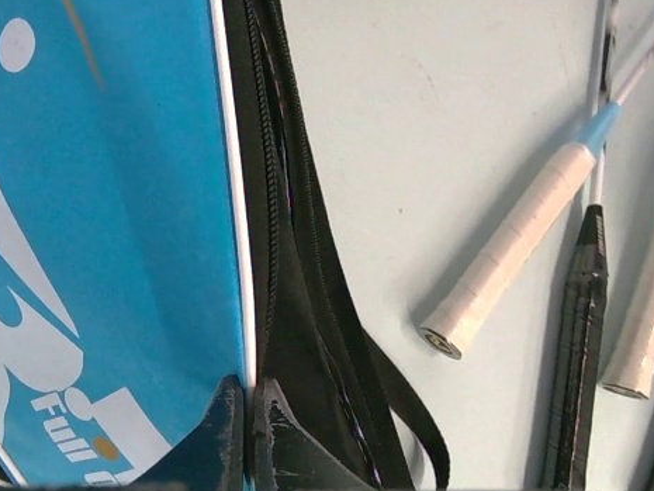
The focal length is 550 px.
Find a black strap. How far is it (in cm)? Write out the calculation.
Pixel: (402, 397)
Endpoints: (364, 332), (449, 477)
Apparent size = √((449 - 364)² + (477 - 332)²) = 168 px
True size ≈ 10.4 cm
Depth = focal length · true size / apparent size = 550 · 10.4 / 168 = 34.0 cm
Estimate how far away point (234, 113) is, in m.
0.134
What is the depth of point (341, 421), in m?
0.304
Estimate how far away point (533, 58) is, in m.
0.365
